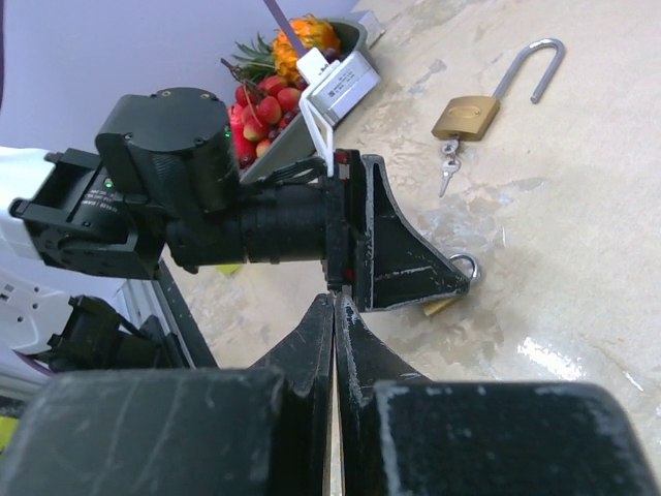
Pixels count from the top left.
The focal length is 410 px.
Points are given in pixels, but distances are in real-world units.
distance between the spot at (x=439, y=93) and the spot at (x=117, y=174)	38.1 centimetres
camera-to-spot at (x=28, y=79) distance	60.2 centimetres
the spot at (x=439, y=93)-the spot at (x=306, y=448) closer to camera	the spot at (x=306, y=448)
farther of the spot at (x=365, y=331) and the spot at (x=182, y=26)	the spot at (x=182, y=26)
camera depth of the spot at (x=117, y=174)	22.2 centimetres
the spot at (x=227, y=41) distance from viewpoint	72.1 centimetres
